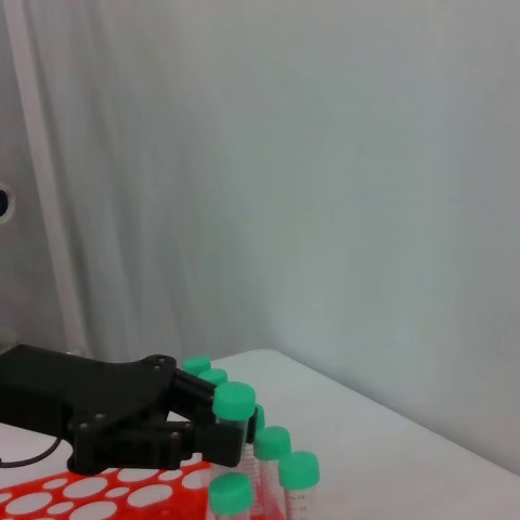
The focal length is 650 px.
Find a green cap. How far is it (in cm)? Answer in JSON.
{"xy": [231, 497], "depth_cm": 30.7}
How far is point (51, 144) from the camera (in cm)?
158.2
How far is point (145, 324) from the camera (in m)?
1.26
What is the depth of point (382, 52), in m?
0.57
